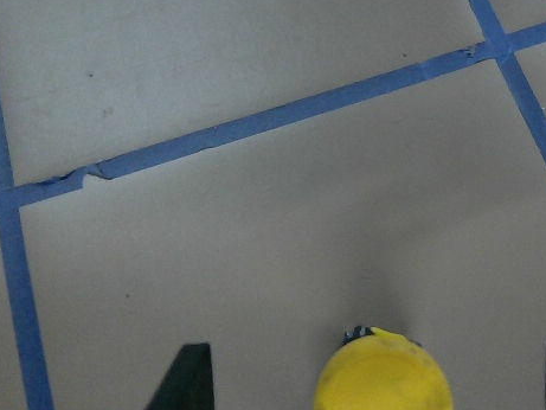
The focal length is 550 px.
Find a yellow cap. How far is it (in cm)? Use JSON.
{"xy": [384, 389], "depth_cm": 16.6}
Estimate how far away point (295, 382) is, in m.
0.224
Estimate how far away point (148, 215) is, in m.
0.246
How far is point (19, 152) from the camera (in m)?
0.255
